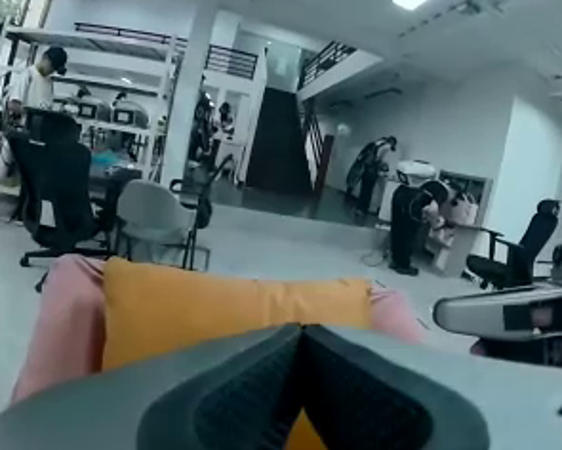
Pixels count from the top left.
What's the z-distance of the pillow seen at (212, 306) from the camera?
0.364 metres

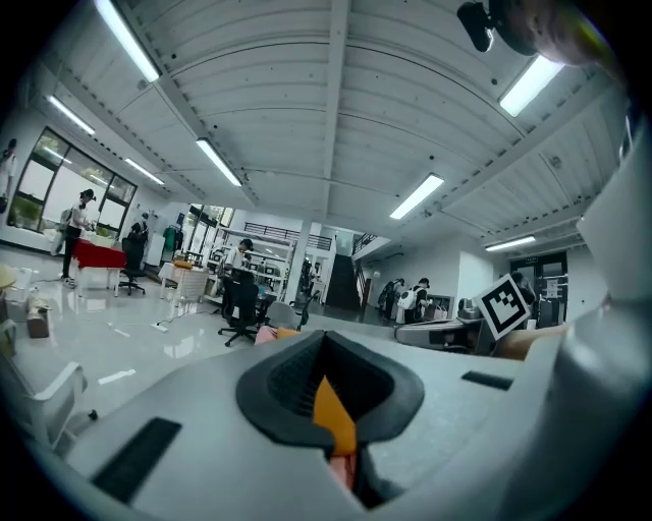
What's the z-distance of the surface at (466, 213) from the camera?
2.310 metres

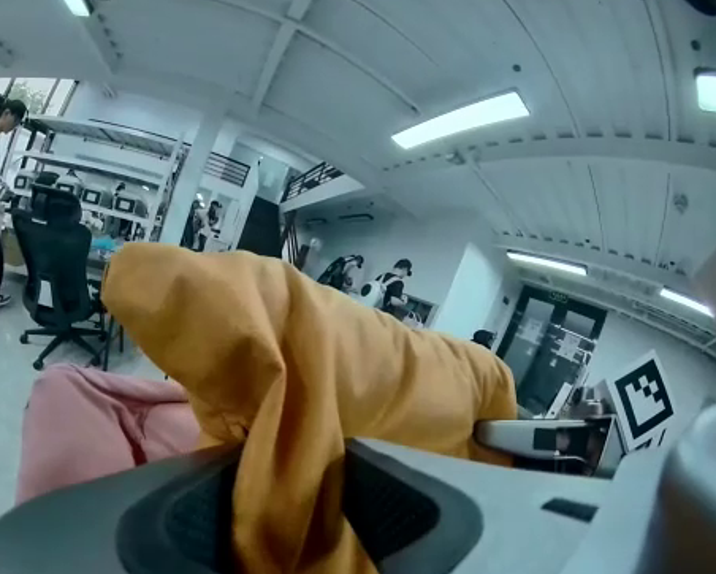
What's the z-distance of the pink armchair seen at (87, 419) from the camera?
0.110 metres

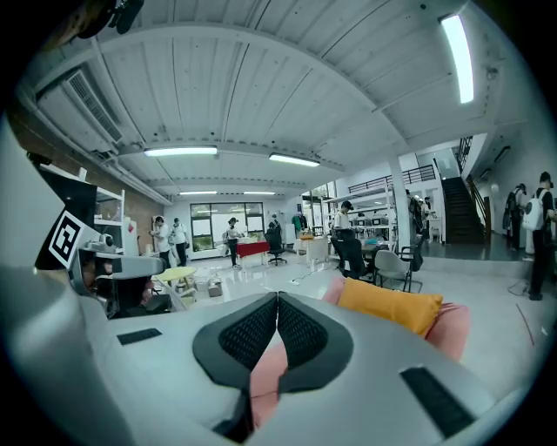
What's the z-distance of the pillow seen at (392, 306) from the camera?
0.314 metres

